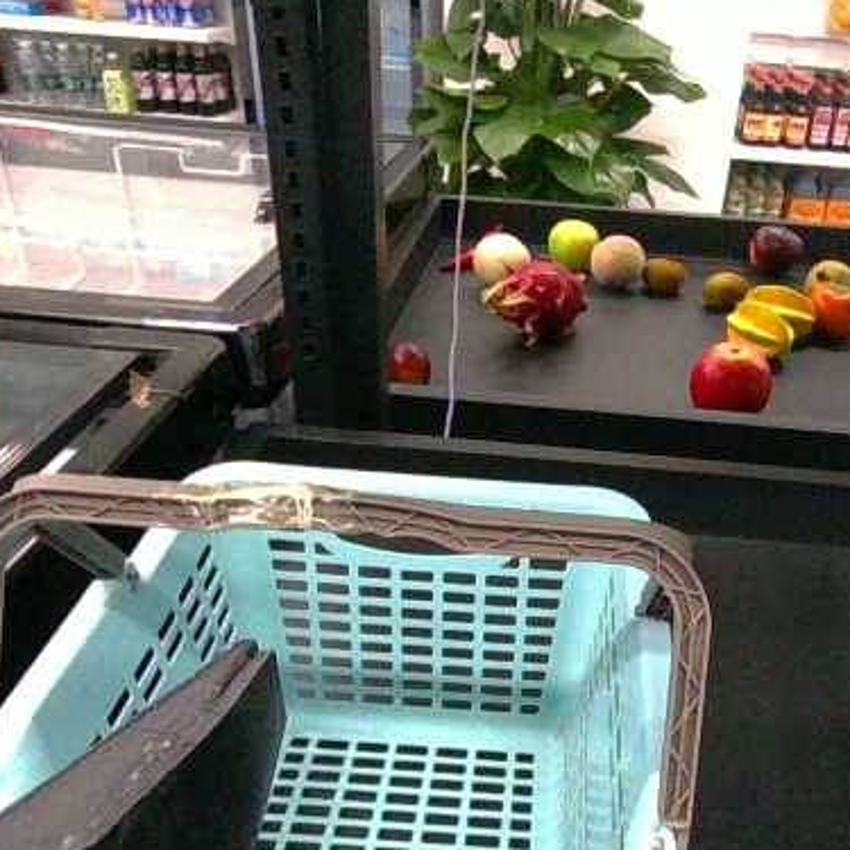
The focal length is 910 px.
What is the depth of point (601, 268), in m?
1.438
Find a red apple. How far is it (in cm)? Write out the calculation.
Position in the image: (731, 379)
Edges: (692, 372), (771, 379)
Span in the image = sqrt((771 - 692)^2 + (379 - 372)^2) = 79 px
Real span ≈ 9.4 cm
Depth = focal length * real span / span in the image = 910 * 9.4 / 79 = 108.3 cm
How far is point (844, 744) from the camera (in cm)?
67.1
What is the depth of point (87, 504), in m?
0.337
